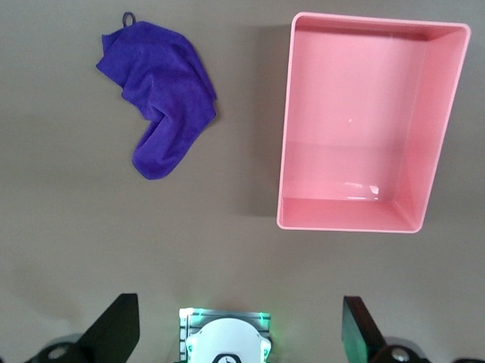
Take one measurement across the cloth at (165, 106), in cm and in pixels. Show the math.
Real size ≈ 22.3 cm
Edges: (134, 22), (184, 155)
Size in the image = √((184 - 134)² + (155 - 22)²) = 142 px
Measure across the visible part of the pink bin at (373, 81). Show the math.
Real size ≈ 24.8 cm
Edges: (285, 119), (445, 131)
Size in the image = √((445 - 285)² + (131 - 119)²) = 160 px
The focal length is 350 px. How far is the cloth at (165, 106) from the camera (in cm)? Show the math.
Distance from the camera = focal length · real size / size in the image = 350 · 22.3 / 142 = 55.0 cm
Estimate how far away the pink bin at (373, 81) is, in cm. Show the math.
Distance from the camera = focal length · real size / size in the image = 350 · 24.8 / 160 = 54.2 cm
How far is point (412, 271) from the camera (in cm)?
71.9
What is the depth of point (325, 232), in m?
0.678
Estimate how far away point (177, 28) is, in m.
0.538
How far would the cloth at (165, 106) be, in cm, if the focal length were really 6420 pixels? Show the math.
Distance from the camera = focal length · real size / size in the image = 6420 · 22.3 / 142 = 1008.2 cm
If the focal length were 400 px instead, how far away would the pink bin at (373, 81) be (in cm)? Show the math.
Distance from the camera = focal length · real size / size in the image = 400 · 24.8 / 160 = 62.0 cm
